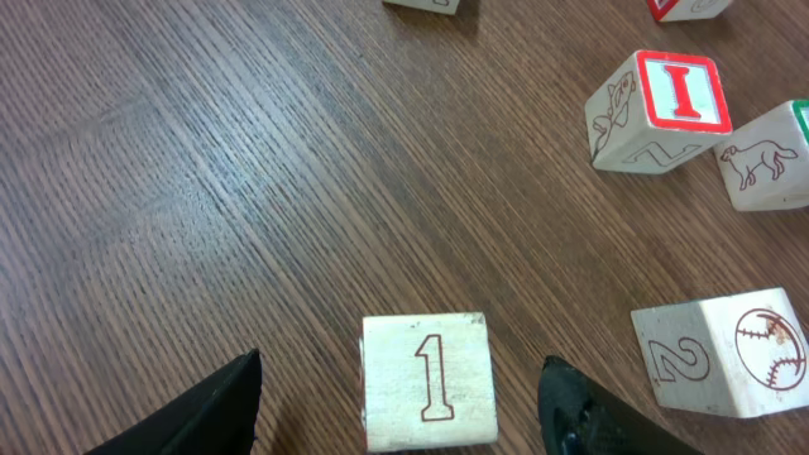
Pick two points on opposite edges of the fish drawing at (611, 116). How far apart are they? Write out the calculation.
Physical size ≈ 2.9 cm
Opposite edges: (596, 155), (630, 72)
Size in the image = √((630 - 596)² + (155 - 72)²) = 90 px
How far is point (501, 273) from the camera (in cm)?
13.5
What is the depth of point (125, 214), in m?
0.125
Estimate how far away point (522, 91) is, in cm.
15.9
